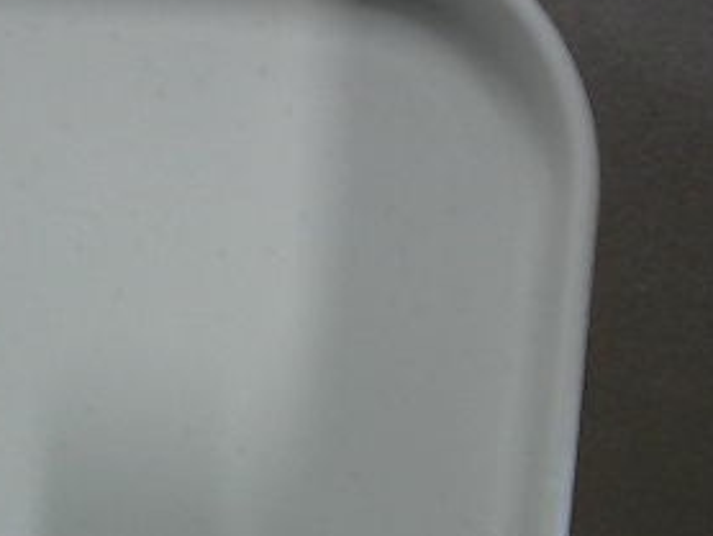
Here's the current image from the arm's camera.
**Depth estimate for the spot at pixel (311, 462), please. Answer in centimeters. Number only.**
15.1

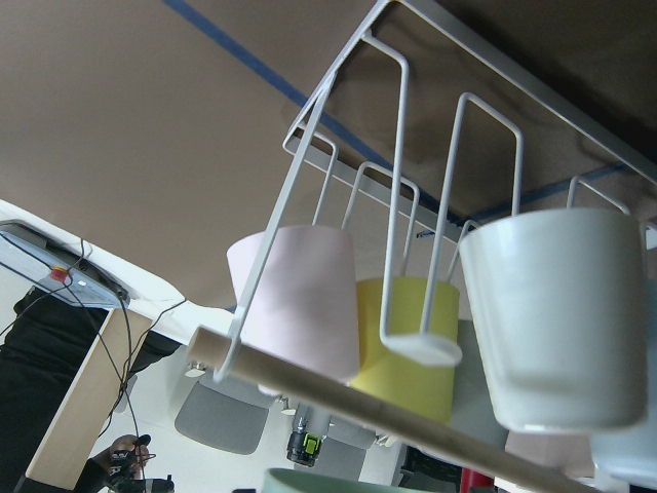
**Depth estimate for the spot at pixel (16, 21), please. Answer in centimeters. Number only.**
29.6

